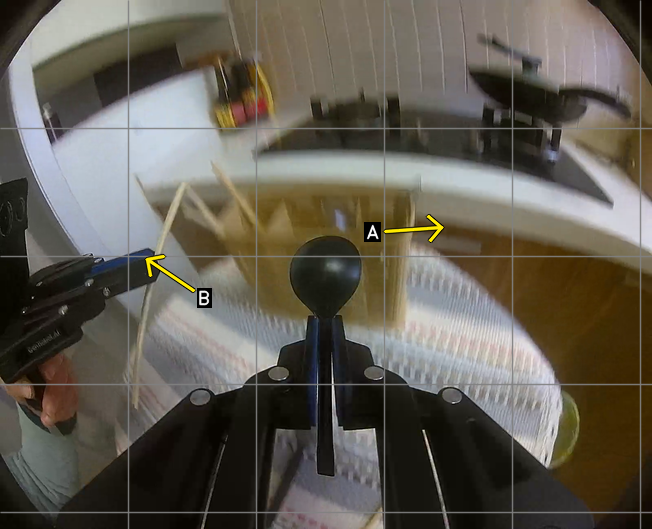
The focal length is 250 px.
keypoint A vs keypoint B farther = keypoint A
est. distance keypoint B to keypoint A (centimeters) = 34
